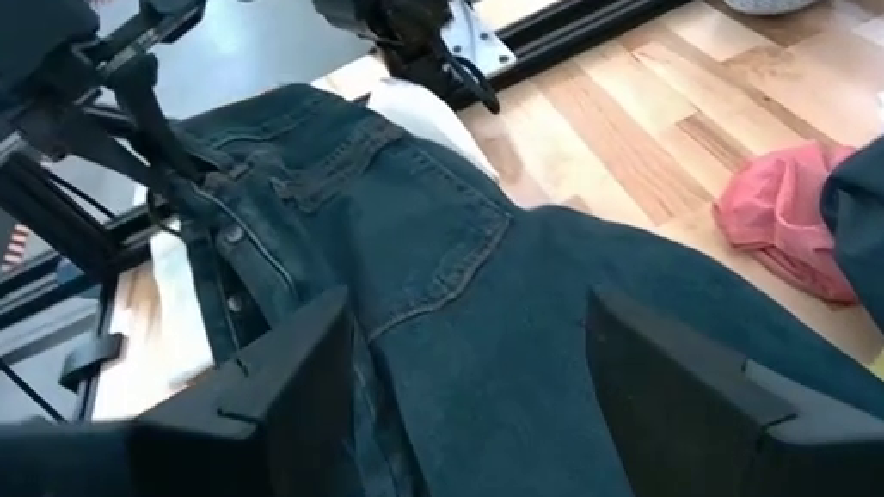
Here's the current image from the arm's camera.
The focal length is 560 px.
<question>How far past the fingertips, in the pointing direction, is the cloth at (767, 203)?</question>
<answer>20.5 centimetres</answer>
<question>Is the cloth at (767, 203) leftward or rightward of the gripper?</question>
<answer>right</answer>
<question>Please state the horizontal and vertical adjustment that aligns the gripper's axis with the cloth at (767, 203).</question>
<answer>right 18.3 centimetres / down 4.2 centimetres</answer>
